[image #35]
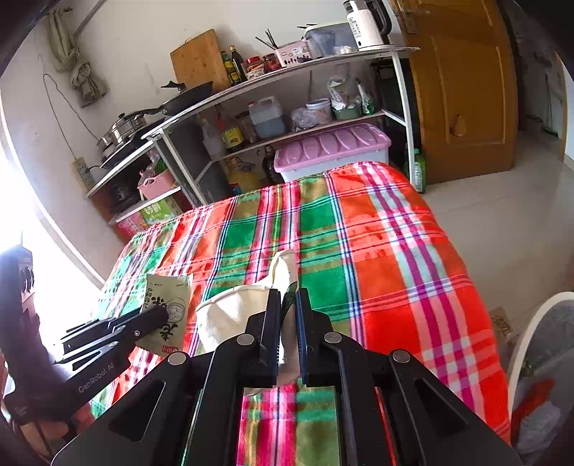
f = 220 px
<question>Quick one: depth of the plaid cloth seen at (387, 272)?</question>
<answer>18.0cm</answer>
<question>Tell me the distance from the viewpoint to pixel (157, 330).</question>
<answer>15.4cm</answer>
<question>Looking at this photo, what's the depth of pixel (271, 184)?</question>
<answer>124.9cm</answer>
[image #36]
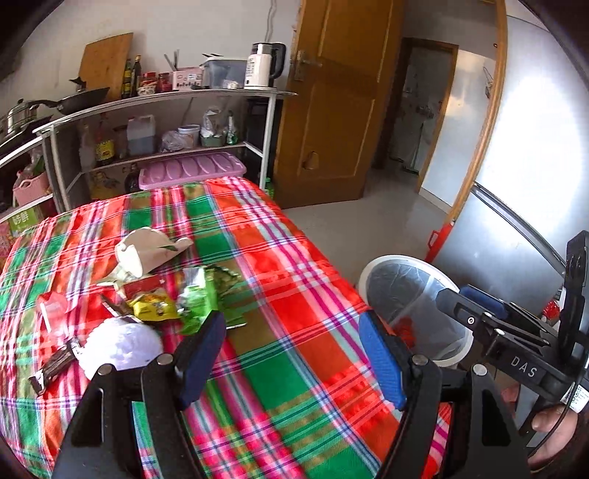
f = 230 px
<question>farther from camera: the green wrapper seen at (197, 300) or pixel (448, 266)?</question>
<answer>pixel (448, 266)</answer>
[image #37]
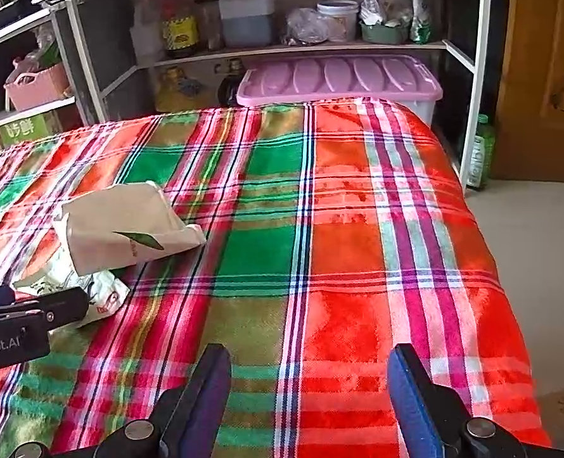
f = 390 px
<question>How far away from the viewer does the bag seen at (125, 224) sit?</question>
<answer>22.7cm</answer>
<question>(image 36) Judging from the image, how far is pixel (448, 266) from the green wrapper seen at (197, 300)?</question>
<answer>83.9cm</answer>
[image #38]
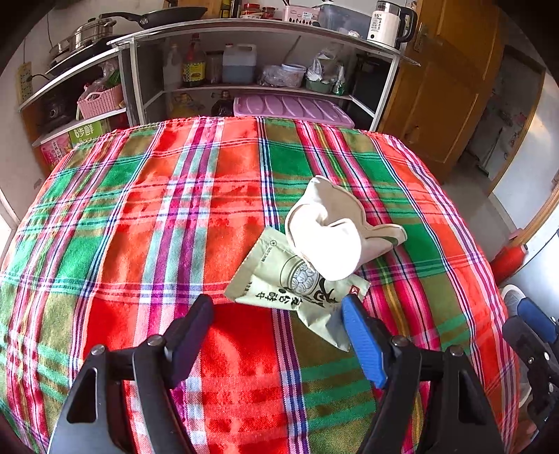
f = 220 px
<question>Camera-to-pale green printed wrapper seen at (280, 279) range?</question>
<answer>12.9cm</answer>
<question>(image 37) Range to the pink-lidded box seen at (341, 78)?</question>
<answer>98.1cm</answer>
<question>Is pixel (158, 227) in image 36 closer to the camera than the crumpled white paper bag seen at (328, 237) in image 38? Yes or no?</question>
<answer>no</answer>
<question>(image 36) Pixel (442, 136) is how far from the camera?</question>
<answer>177.9cm</answer>
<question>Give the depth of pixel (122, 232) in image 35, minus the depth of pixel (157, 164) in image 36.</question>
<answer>17.3cm</answer>
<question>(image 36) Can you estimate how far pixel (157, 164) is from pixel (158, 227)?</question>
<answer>94.1cm</answer>
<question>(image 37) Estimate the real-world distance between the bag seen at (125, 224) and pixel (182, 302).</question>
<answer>6.4cm</answer>
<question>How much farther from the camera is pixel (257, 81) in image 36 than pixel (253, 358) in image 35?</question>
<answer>66.7cm</answer>
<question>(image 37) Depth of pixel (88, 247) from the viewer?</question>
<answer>19.7cm</answer>
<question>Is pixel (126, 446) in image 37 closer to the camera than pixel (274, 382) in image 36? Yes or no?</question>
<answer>yes</answer>
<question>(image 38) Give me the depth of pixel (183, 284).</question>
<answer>11.9cm</answer>
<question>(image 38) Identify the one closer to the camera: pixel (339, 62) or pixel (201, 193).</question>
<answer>pixel (201, 193)</answer>
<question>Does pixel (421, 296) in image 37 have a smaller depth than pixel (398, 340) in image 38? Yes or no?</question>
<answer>no</answer>
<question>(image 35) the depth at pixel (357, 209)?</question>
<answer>25.2cm</answer>
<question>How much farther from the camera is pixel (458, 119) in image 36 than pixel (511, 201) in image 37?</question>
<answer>51.5cm</answer>
